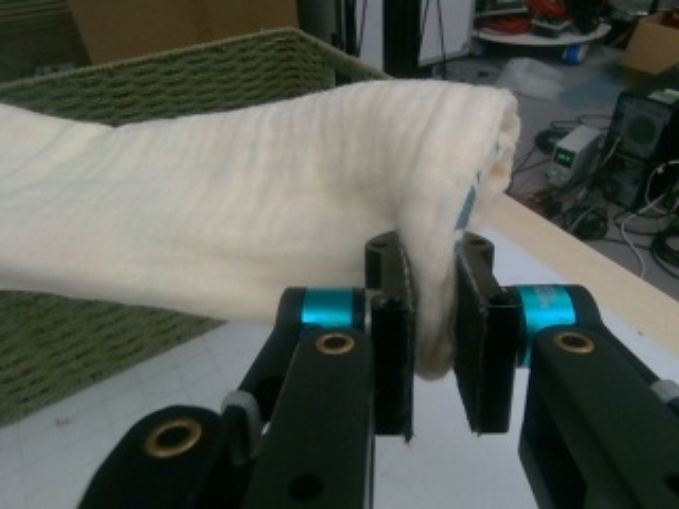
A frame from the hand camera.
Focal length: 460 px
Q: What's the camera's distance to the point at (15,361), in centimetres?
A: Approximately 28.6 centimetres.
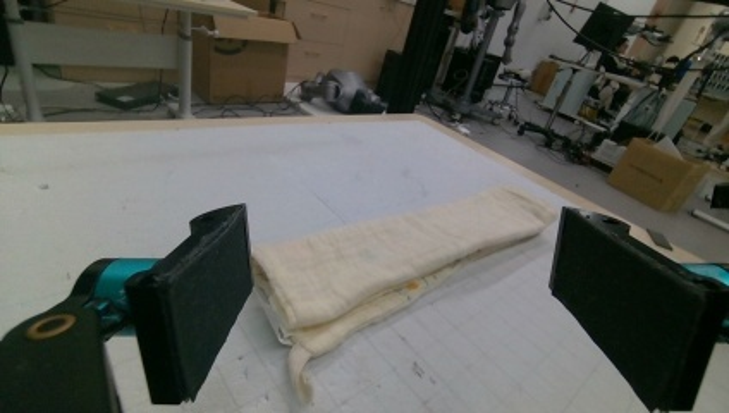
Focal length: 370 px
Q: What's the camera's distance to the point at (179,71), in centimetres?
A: Approximately 176.3 centimetres.
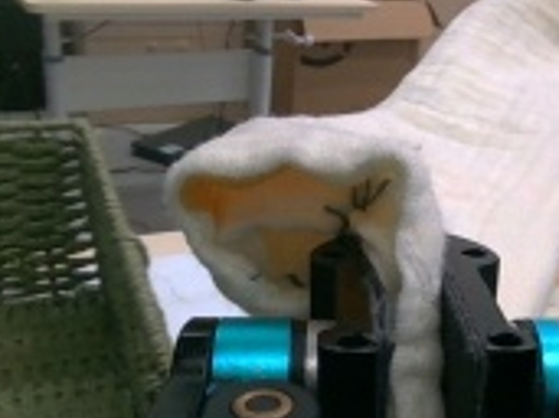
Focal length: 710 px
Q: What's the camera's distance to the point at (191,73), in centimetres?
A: Approximately 207.0 centimetres.
